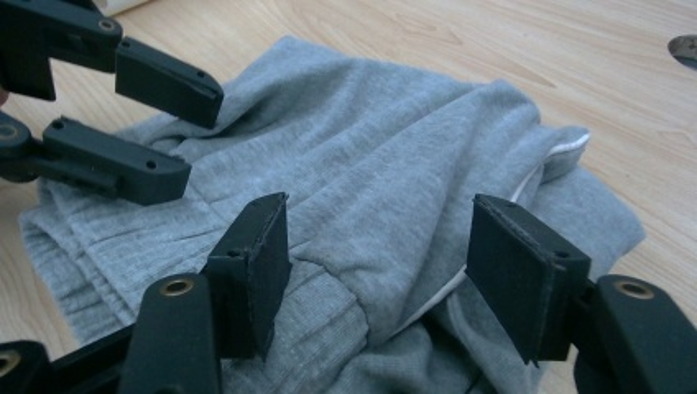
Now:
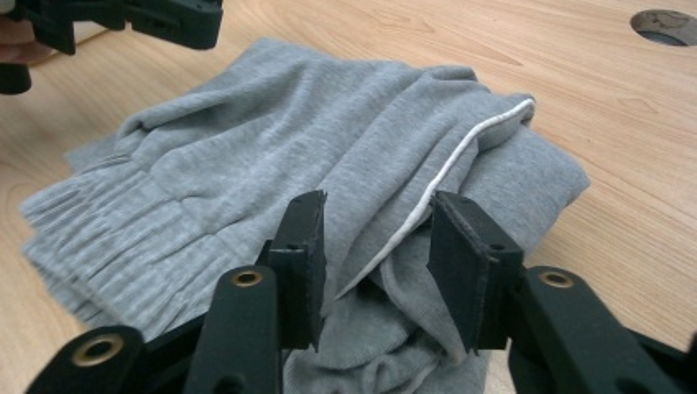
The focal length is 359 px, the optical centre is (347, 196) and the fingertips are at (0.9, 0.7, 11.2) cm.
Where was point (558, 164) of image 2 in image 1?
[617, 213]
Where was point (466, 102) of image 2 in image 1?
[521, 126]
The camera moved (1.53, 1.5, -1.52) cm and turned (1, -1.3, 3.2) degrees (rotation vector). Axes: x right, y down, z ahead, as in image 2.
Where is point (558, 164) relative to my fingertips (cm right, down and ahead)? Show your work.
In image 1: (617, 213)
Lens distortion: small
Without the rotation = (617, 213) rotated by (-1, 1.3, -3.2) degrees = (631, 204)
Disparity in x = 631 − 558 = 73 px
Pixels from centre = 631 − 347 = 284 px
Depth = (focal length × move right − pixels from centre × move ahead) ÷ disparity = (359 × 1.53 − 284 × (-1.52)) ÷ 73 = (549.27 − (-431.68)) ÷ 73 = 980.95 ÷ 73 = 13.4 cm
Right of the camera = (x − centre x) × depth ÷ focal length = (558 − 347) × 13.4 ÷ 359 = 7.9 cm
Down from the camera = (y − centre y) × depth ÷ focal length = (164 − 196) × 13.4 ÷ 359 = -1.2 cm
Offset = (right, down, depth) − fingertips = (7.9, -1.2, 13.4) − (0.9, 0.7, 11.2) = (7.0, -1.9, 2.2) cm
Between the fingers? no
